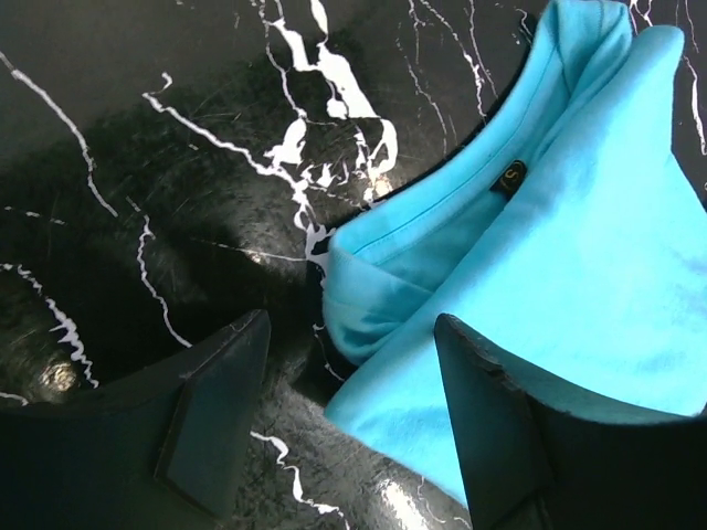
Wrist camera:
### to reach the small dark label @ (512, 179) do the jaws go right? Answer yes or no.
Yes.

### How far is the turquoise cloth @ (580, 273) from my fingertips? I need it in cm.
approx 10.5 cm

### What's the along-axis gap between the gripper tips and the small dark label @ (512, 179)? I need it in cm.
Approximately 7.1 cm.

